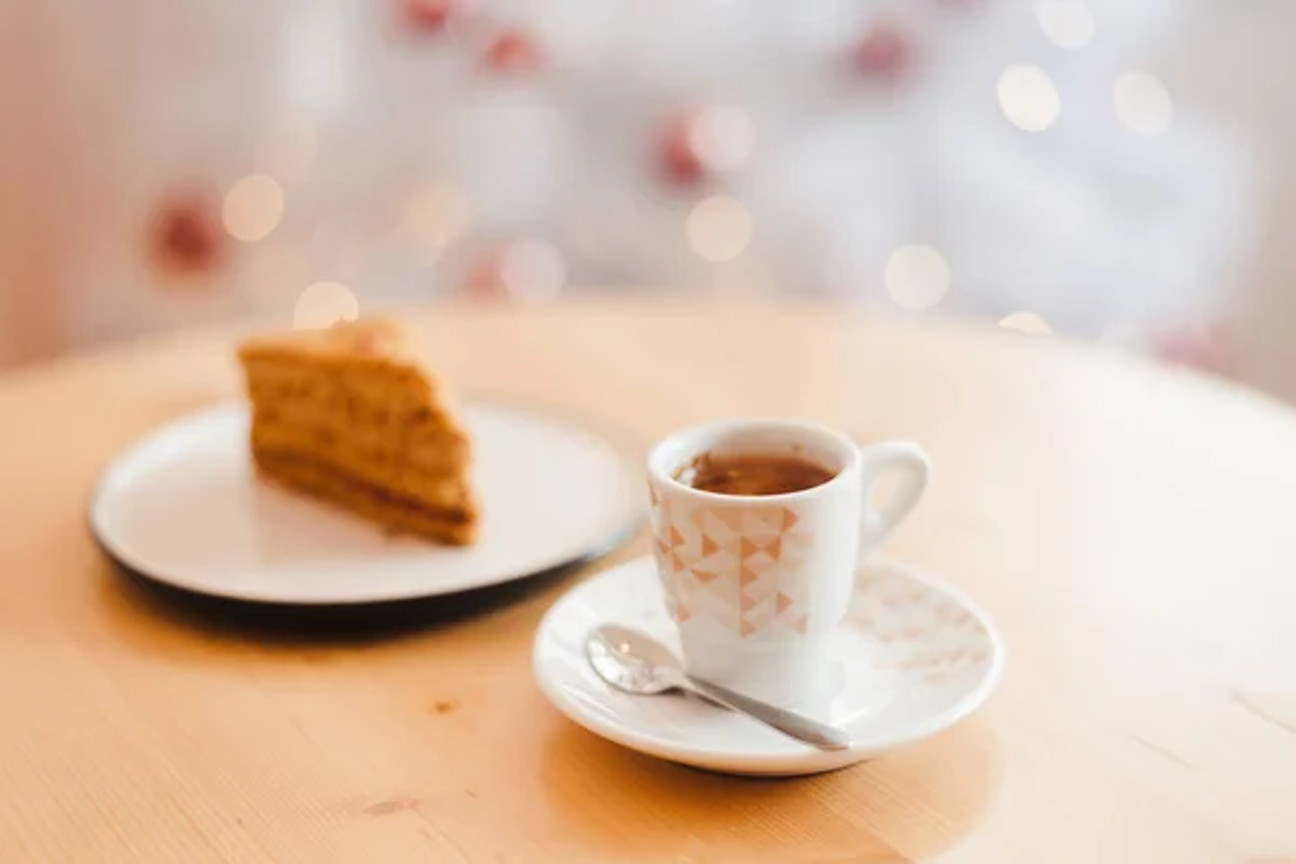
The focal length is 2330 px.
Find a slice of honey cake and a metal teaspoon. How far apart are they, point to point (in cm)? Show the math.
Slice of honey cake: at (361, 428), depth ~ 79.1 cm
Metal teaspoon: at (670, 675), depth ~ 64.1 cm
Offset in the image plane ~ 12.4 cm
Depth offset = 79.1 - 64.1 = 15.0 cm
Straight-line distance = sqrt(offset in the image plane**2 + depth offset**2) = sqrt(12.4**2 + 15.0**2) = 19.5 cm
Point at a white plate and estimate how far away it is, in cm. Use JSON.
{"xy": [338, 551], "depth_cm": 74.0}
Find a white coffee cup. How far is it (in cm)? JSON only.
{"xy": [772, 551], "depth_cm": 61.5}
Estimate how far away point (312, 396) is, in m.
0.802
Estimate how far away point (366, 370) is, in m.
0.778
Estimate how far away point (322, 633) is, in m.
0.698
